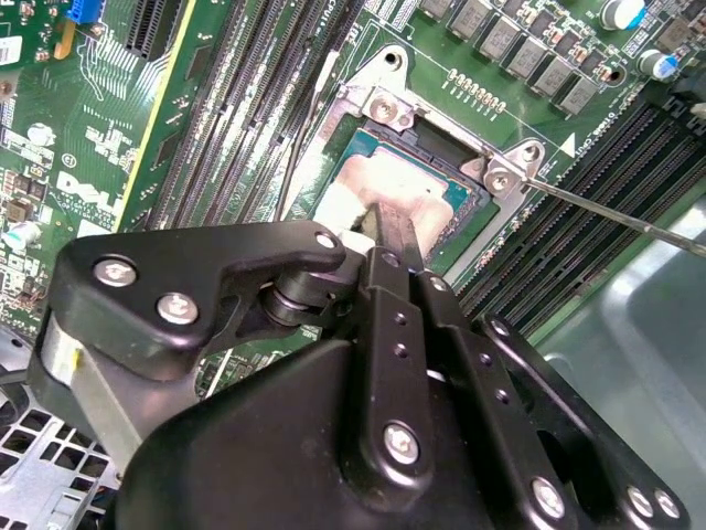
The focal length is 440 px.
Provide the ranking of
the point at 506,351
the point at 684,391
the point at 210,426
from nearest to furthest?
the point at 210,426, the point at 506,351, the point at 684,391

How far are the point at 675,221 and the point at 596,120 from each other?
2.06 inches

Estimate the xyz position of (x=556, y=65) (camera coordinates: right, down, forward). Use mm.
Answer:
(61, -59, 129)

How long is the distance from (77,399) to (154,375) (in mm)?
17

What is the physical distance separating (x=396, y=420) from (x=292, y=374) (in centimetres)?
2.0

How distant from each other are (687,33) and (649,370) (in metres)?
0.106

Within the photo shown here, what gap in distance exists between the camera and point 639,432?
139 millimetres

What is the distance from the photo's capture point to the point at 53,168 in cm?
16.0

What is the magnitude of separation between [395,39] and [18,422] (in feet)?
0.840

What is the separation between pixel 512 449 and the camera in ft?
0.240

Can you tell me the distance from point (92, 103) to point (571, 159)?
6.50 inches

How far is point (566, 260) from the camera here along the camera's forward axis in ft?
0.552

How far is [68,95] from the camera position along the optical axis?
14.5 cm

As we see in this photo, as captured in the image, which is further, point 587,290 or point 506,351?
point 587,290

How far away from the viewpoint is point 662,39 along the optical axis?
12.9cm

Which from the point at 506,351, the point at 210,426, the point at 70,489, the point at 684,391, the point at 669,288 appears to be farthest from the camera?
the point at 70,489

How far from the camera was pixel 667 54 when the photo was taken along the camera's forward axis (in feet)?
0.426

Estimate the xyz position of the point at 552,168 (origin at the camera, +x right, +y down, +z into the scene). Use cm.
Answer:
(7.0, -3.2, 15.2)

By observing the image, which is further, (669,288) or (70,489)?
(70,489)

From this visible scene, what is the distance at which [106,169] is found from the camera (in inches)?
6.28

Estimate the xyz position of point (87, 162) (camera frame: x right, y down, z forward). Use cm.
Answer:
(-9.7, -3.6, 15.8)

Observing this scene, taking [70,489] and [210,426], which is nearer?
[210,426]

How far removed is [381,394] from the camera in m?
0.073
